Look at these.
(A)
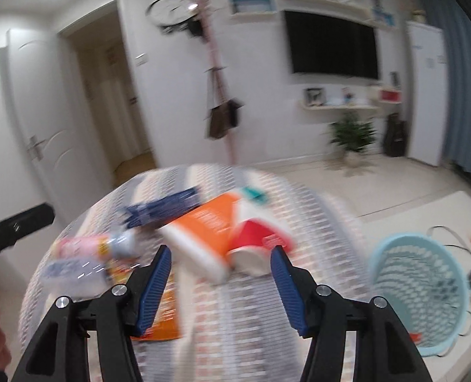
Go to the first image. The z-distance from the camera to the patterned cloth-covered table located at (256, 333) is 0.170 m.
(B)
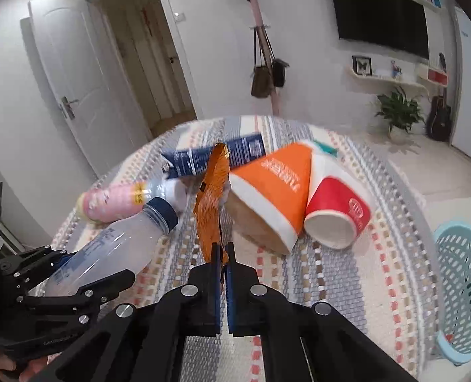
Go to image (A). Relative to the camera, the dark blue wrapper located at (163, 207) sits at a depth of 0.281 m.
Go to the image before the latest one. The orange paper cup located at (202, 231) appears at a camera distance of 0.230 m.
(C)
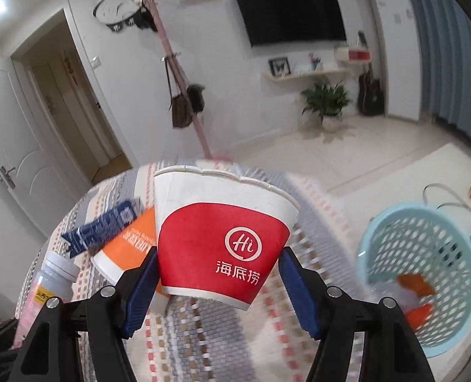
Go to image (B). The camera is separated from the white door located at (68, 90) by 0.942 m.
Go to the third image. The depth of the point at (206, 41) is 1.291 m.
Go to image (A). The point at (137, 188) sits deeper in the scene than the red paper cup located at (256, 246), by 0.229 m.
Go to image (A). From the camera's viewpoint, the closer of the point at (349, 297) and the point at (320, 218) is the point at (349, 297).
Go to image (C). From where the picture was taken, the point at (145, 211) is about 0.213 m away.
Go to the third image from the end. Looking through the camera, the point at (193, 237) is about 0.222 m away.
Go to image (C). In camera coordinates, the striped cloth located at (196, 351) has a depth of 0.138 m.
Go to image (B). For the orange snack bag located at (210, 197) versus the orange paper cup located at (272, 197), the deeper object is the orange paper cup.
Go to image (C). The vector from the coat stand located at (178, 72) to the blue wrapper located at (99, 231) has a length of 1.317 m.
